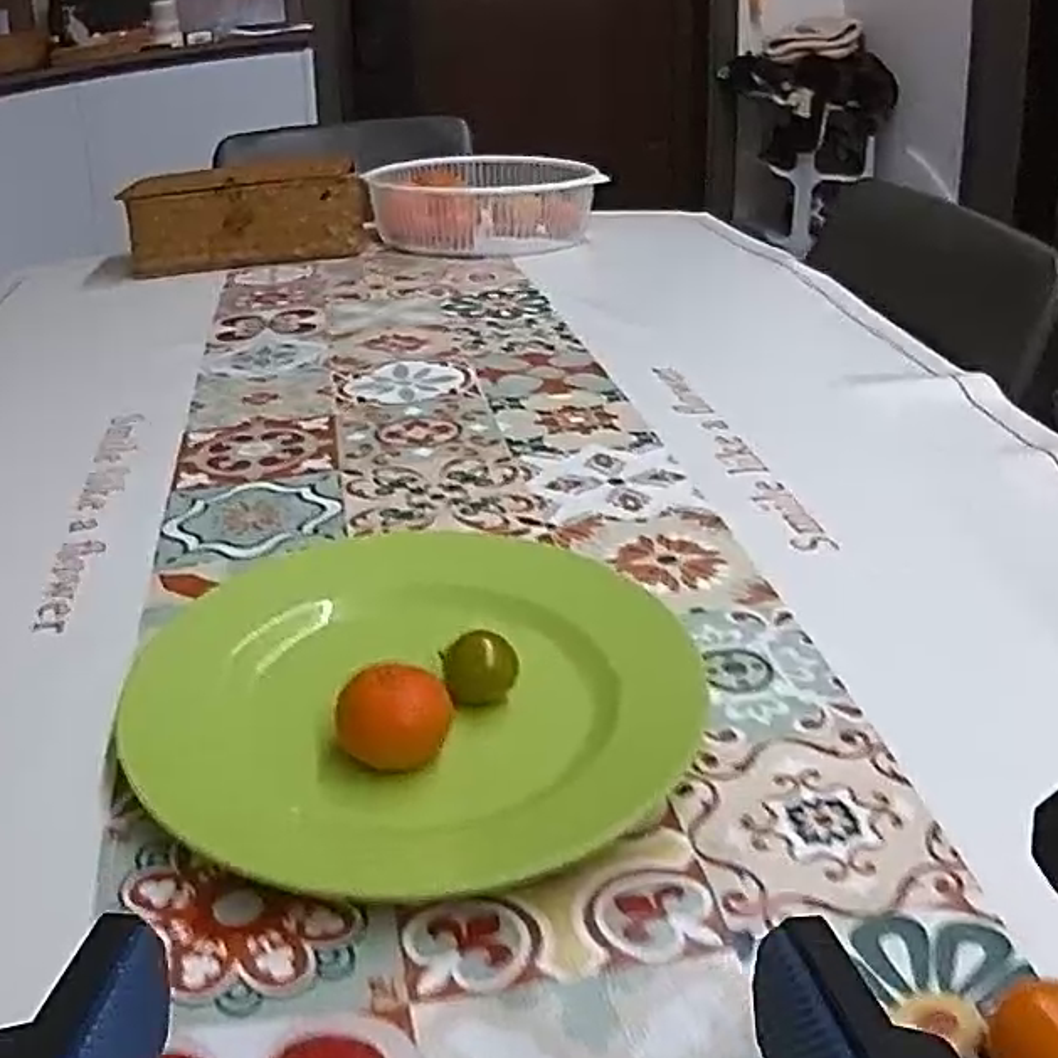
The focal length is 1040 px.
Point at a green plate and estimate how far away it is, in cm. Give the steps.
Location: (234, 762)
Edge pixels: (118, 717), (703, 717)
Size in pixels = 703 − 118 = 585 px
Real size ≈ 21.3 cm
Depth = focal length × real size ÷ size in pixels = 1040 × 21.3 ÷ 585 = 37.9 cm
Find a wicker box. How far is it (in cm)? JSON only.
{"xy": [290, 207], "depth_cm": 100.2}
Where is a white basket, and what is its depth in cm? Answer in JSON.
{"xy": [439, 207], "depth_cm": 98.1}
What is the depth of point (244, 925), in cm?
31.3
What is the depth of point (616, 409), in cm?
64.9
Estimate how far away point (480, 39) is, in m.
2.119
